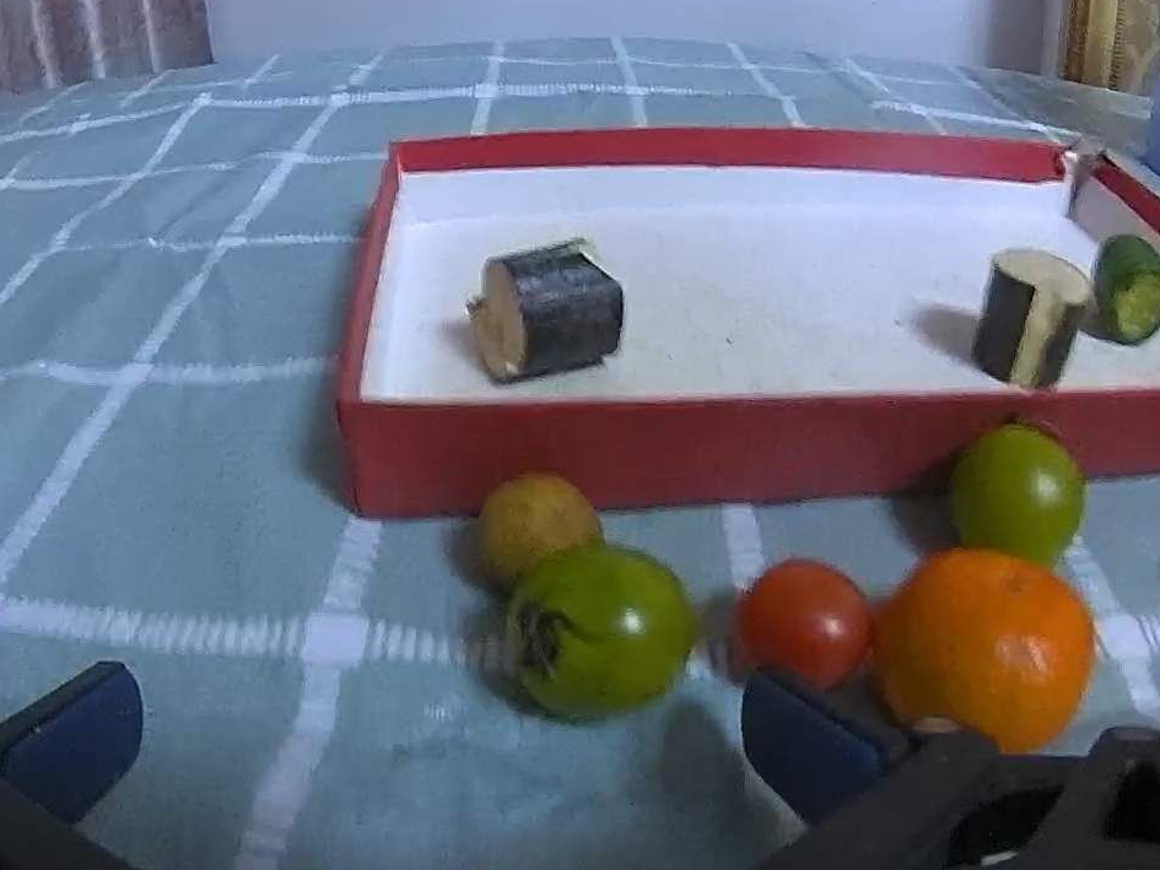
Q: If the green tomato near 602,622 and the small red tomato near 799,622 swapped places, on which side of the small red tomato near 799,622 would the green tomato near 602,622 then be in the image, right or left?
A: Right.
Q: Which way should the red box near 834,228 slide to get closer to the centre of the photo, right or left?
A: Left.
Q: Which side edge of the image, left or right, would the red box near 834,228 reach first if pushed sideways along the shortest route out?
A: Right.
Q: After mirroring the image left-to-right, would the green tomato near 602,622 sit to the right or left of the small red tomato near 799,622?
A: Right.
